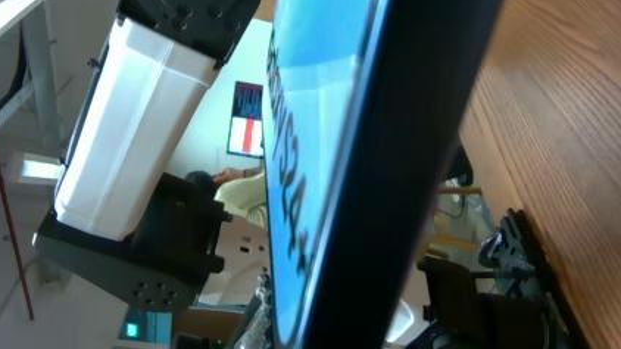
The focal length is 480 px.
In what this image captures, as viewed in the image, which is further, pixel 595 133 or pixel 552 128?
pixel 552 128

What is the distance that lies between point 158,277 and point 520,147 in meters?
0.462

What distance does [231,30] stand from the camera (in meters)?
0.228

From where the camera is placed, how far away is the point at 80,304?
182.76 inches

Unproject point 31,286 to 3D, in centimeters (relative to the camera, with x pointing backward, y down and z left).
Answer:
(-455.2, 104.6, 262.1)

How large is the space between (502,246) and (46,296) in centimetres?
494.1

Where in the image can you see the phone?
(353, 99)

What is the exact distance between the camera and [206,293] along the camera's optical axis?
14.95 inches

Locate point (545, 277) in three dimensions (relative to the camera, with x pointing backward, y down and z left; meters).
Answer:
(-0.507, 0.108, -0.247)

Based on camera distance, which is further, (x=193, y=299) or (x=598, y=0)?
(x=598, y=0)

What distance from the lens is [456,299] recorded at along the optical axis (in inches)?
17.63

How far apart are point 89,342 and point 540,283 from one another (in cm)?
478.8

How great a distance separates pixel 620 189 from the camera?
16.99 inches

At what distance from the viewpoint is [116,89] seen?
260mm

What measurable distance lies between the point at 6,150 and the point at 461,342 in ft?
14.154

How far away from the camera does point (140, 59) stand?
246 mm

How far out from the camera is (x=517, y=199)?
59.0cm

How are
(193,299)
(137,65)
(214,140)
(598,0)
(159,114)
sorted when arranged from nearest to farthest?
(137,65) → (159,114) → (193,299) → (598,0) → (214,140)
